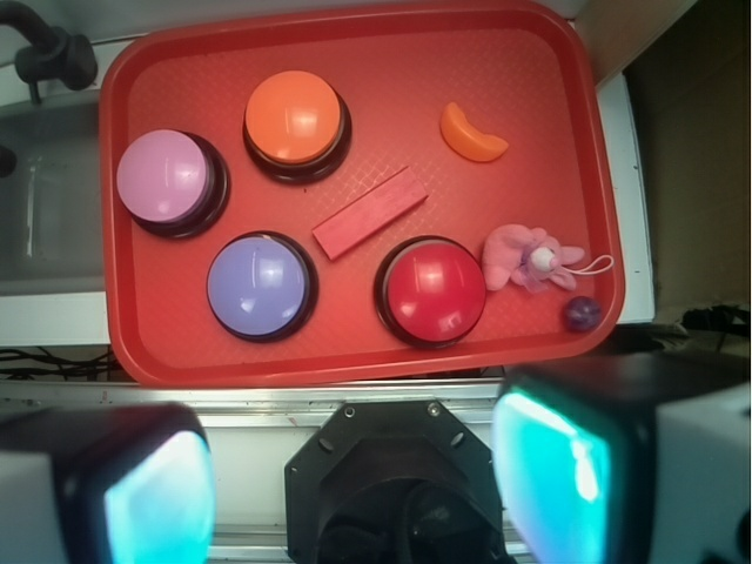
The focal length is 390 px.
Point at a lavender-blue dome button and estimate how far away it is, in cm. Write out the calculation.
Position in the image: (261, 283)
Edges: (259, 234), (259, 341)
Span in pixels = 341 - 234 = 107 px
Actual span ~ 7.7 cm
Distance from the camera = focal length * actual span / span in pixels = 390 * 7.7 / 107 = 28.1 cm
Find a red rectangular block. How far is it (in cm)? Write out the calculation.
Position in the image: (370, 212)
Edges: (320, 247), (417, 182)
Span in pixels = sqrt((417 - 320)**2 + (247 - 182)**2) = 117 px
Actual span ~ 8.9 cm
Distance from the camera = focal length * actual span / span in pixels = 390 * 8.9 / 117 = 29.7 cm
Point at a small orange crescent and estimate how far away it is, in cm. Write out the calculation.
Position in the image: (470, 134)
Edges: (440, 116), (496, 158)
Span in pixels = sqrt((496 - 440)**2 + (158 - 116)**2) = 70 px
Actual span ~ 5.7 cm
Distance from the camera = focal length * actual span / span in pixels = 390 * 5.7 / 70 = 31.8 cm
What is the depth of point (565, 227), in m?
0.32
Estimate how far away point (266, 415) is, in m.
0.29
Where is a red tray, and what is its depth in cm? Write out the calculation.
Position in the image: (354, 48)
Edges: (103, 220), (608, 169)
Span in pixels = sqrt((608 - 103)**2 + (220 - 169)**2) = 508 px
Actual span ~ 40.6 cm
Distance from the camera = focal length * actual span / span in pixels = 390 * 40.6 / 508 = 31.2 cm
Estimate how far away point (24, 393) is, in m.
0.29
